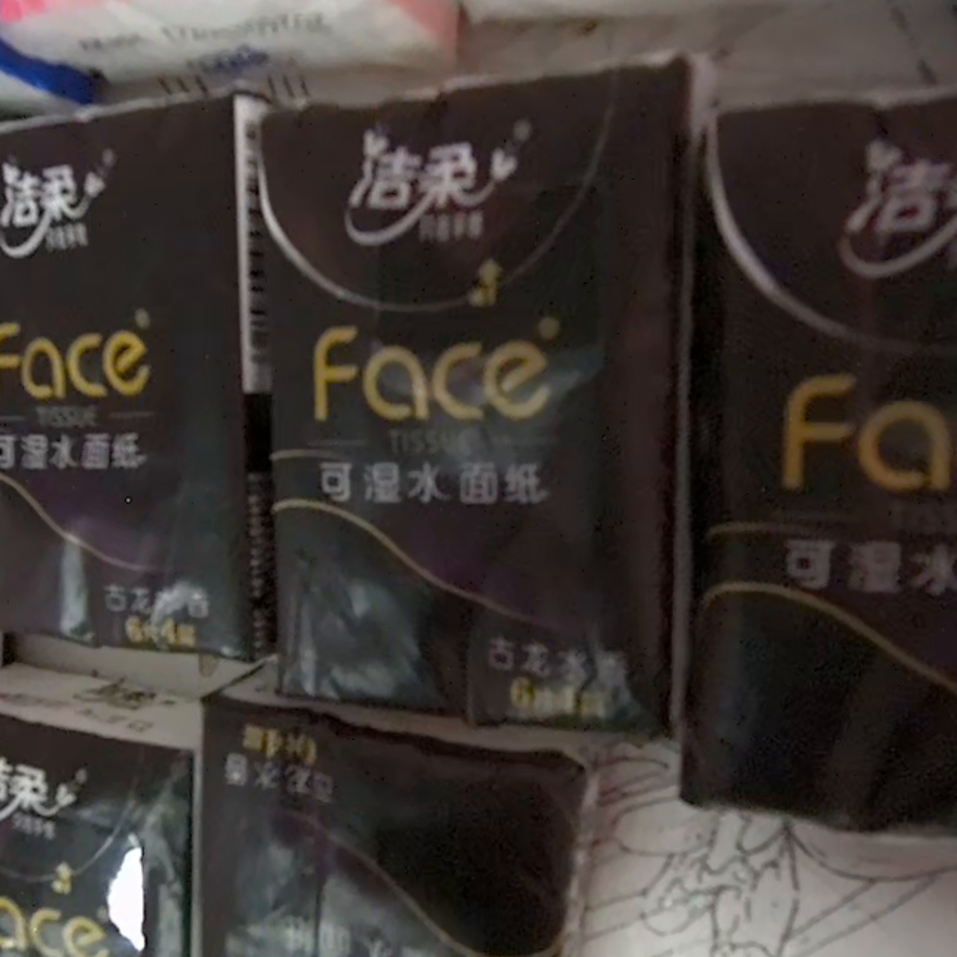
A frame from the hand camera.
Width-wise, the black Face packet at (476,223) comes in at 0.043 metres.
